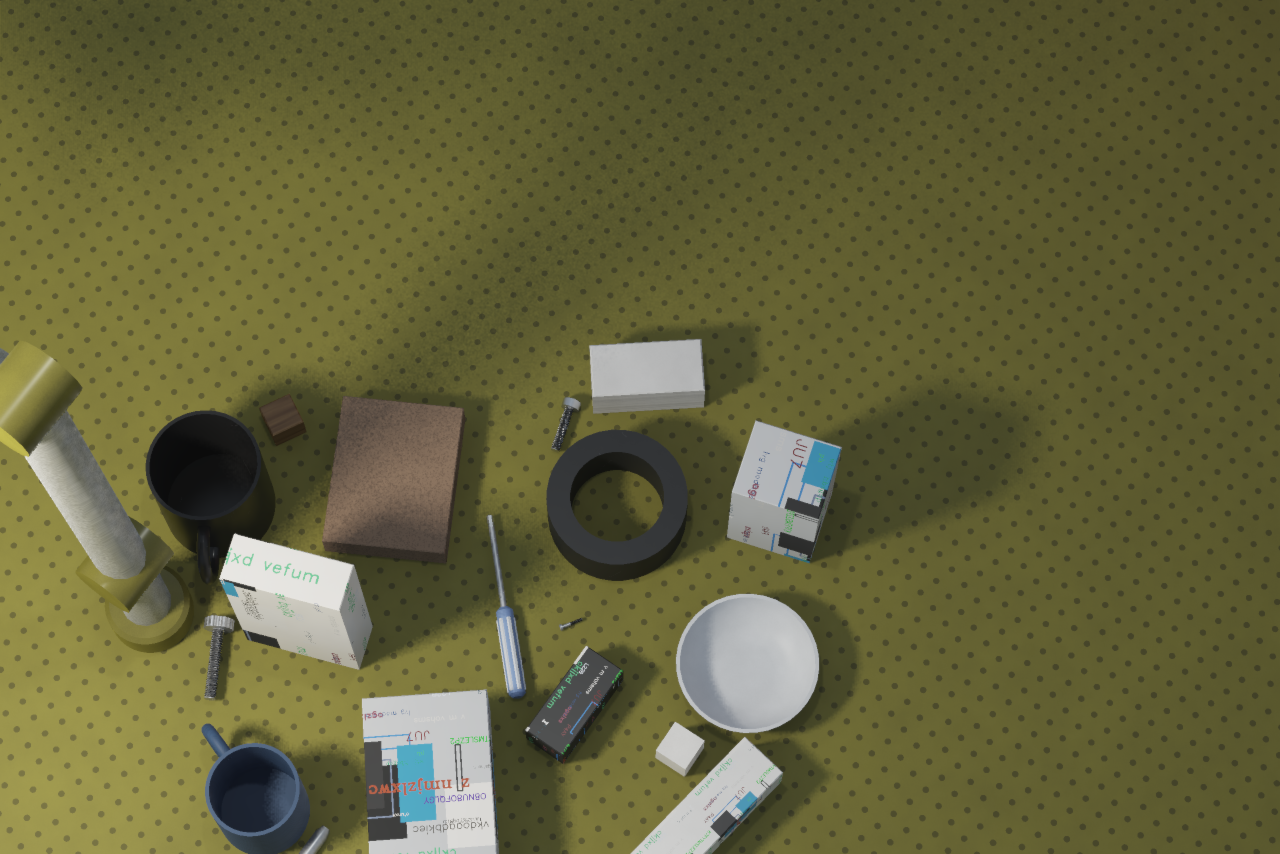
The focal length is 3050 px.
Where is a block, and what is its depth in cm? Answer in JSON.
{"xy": [647, 376], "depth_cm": 249.7}
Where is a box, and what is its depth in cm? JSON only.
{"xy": [297, 601], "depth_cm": 229.9}
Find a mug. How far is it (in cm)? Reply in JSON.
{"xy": [210, 485], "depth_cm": 250.8}
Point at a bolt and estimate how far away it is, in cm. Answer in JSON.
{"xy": [565, 420], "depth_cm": 252.1}
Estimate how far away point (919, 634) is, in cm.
247.5
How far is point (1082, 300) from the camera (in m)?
2.569
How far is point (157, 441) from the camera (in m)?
2.415
